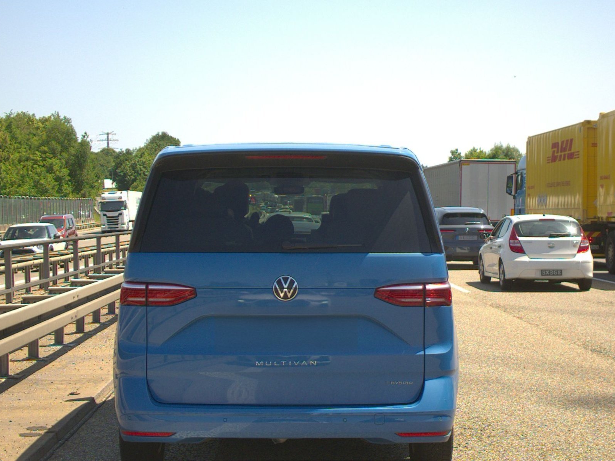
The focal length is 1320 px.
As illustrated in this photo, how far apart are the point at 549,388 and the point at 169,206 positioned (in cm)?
534

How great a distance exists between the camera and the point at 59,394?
1030cm

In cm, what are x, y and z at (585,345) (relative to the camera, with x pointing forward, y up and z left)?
(1504, -131, -318)

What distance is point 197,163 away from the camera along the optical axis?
6.86 metres

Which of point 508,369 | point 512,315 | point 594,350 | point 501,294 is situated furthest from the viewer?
point 501,294

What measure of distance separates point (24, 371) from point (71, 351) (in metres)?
1.70

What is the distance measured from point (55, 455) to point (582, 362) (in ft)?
22.0

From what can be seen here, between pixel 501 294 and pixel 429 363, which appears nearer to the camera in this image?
pixel 429 363

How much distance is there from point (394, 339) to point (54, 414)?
336cm

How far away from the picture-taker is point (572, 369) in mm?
12655

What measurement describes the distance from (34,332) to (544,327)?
8696mm

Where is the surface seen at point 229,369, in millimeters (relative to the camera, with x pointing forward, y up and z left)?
(6773, -709, 399)

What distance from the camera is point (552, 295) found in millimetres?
24002

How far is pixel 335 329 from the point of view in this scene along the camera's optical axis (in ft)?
22.4

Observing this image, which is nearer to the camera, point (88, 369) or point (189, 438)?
point (189, 438)

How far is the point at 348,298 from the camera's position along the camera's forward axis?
680 cm

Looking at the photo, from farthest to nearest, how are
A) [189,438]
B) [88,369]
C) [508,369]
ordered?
[508,369]
[88,369]
[189,438]

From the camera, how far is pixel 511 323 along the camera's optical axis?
17905 millimetres

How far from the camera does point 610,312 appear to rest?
19.9 meters

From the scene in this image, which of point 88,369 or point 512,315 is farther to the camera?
point 512,315

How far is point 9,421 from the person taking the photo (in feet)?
28.9

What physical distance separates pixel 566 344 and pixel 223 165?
900cm

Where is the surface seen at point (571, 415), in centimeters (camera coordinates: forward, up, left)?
(987, -138, -198)
